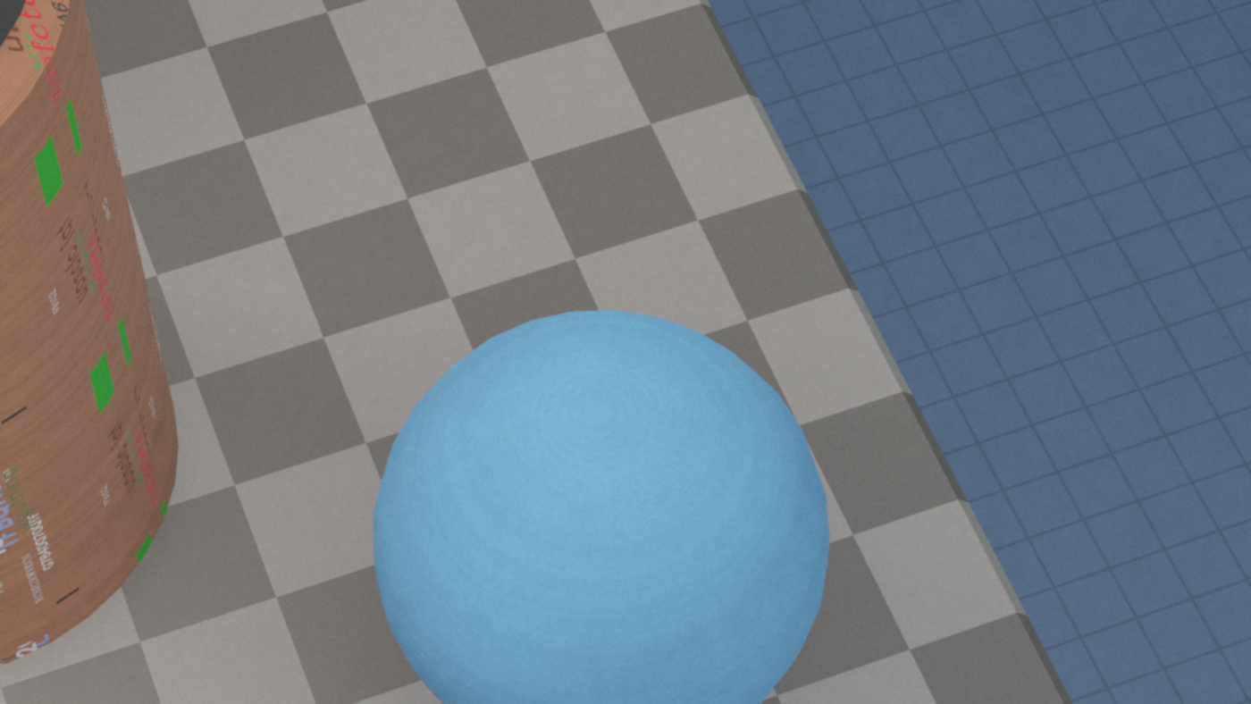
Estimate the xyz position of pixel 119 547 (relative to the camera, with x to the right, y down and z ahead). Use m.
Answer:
(-0.077, 0.030, 0.497)

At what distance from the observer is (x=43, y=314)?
0.44 m

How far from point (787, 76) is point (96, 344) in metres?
0.96

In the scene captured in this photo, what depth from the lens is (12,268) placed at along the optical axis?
43.0cm

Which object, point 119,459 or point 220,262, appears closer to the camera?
point 119,459

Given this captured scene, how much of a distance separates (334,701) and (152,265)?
90 mm

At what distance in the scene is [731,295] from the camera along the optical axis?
0.54 meters

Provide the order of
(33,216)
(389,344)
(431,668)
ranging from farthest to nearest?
(389,344)
(431,668)
(33,216)

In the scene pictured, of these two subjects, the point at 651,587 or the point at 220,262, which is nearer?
the point at 651,587

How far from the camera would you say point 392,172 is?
55.6cm

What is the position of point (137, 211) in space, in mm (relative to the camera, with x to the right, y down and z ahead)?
(-83, -24, 552)

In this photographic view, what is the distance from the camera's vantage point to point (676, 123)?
562 mm

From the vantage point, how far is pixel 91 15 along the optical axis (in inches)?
22.70

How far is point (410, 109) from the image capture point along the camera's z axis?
22.21 inches

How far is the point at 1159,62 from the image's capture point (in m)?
1.41

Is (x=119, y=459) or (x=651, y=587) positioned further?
(x=119, y=459)

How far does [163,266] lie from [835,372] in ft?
0.37

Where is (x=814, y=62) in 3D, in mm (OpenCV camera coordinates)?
(82, -125, 1406)

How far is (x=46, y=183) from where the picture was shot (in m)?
0.43

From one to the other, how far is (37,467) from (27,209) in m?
0.05

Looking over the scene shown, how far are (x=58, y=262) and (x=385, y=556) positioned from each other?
2.52 inches

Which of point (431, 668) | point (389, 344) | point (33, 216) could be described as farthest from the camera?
point (389, 344)

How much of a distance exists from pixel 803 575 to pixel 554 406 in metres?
0.04
